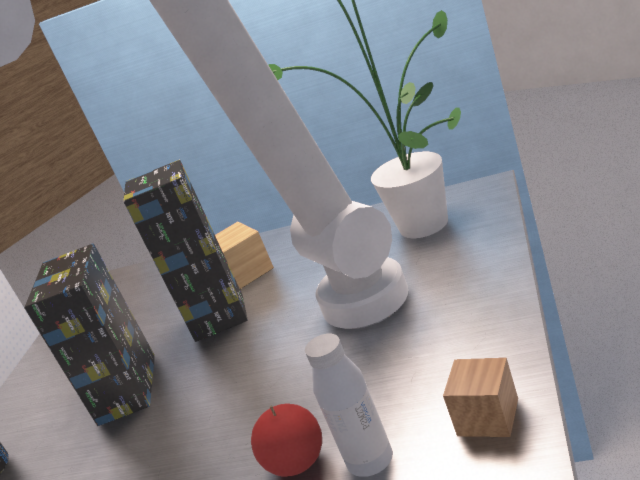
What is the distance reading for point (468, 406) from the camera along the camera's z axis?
2.145 ft

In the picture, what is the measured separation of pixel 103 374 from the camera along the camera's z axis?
2.798 feet

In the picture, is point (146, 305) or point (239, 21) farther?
point (146, 305)

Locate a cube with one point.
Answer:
[244, 253]

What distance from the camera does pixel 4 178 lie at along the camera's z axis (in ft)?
13.80

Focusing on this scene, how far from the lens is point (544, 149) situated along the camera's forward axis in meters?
3.06

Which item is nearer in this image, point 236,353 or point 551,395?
point 551,395

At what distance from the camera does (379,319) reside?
86.4 centimetres

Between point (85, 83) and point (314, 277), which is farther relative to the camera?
point (85, 83)

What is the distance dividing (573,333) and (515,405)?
1.47 metres

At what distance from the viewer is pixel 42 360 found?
106.6cm

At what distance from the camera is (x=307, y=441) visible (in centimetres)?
67.9

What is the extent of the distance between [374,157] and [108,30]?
51.2 centimetres

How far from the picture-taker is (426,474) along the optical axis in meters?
0.65

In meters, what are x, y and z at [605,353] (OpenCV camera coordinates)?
(0.716, 0.285, 1.952)

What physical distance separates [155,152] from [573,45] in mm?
2538

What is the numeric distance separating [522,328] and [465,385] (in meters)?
0.14

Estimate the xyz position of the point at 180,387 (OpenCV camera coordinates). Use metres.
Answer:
(-0.160, 0.169, 0.892)
